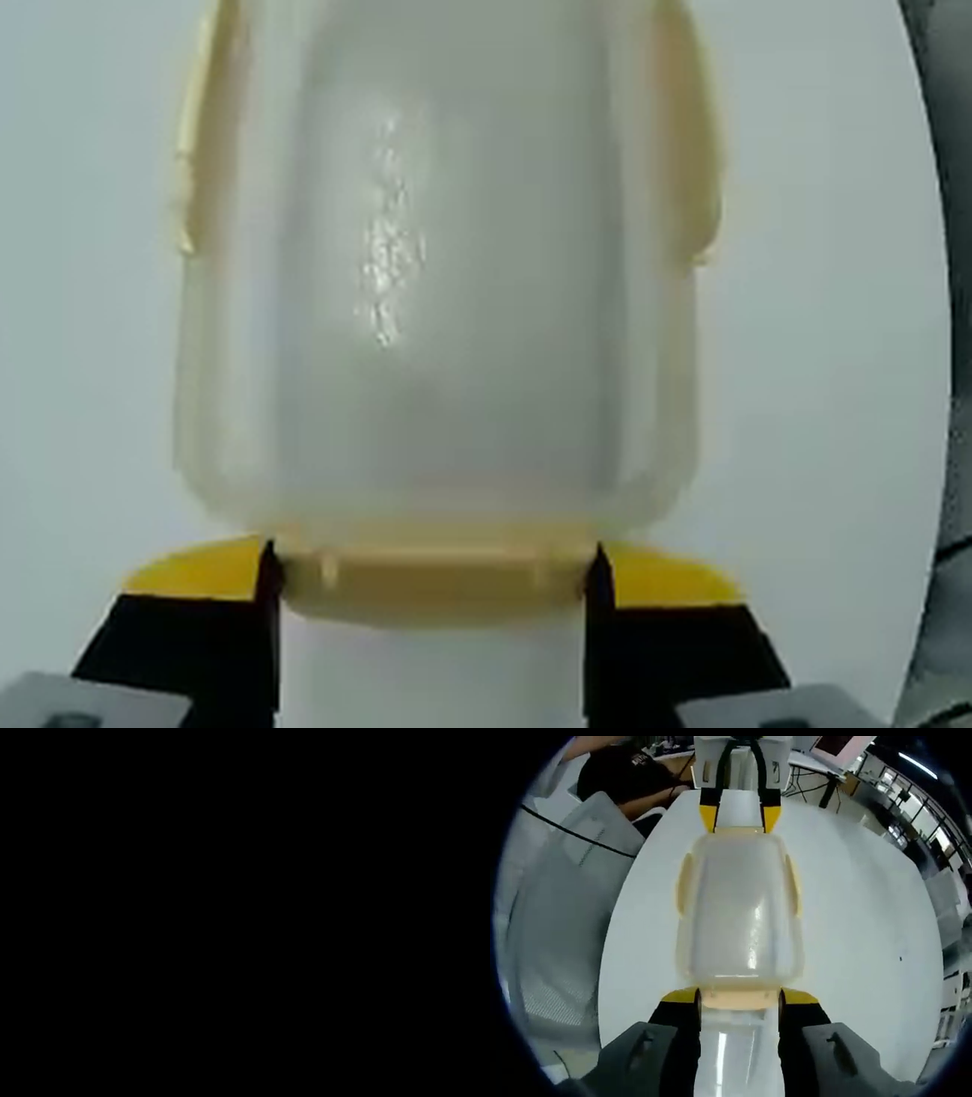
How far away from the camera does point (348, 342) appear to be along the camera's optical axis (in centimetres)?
16.5

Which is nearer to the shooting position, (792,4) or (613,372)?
(613,372)

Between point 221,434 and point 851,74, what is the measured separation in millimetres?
282

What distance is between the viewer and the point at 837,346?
20.7 cm

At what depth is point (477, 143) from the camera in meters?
0.169

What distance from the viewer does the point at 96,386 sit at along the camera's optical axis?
0.659 ft

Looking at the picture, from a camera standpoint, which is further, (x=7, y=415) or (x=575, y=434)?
(x=7, y=415)

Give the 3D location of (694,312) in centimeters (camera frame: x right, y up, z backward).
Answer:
(7.1, 1.5, -20.6)

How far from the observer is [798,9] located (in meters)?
0.212

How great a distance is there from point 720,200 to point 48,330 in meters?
0.257

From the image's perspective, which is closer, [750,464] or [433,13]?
[433,13]

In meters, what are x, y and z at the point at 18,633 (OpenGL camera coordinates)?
(-0.191, -0.127, -0.196)

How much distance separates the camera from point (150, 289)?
0.203m

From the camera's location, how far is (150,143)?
205mm

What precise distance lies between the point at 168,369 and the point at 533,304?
13.0cm

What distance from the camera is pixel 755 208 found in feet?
0.682

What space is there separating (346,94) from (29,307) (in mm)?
157

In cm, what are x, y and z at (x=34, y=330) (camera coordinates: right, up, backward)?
(-17.6, 0.5, -20.1)

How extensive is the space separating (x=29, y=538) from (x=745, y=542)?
270 mm

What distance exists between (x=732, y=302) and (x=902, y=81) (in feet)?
0.457

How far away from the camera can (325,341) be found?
0.165 metres
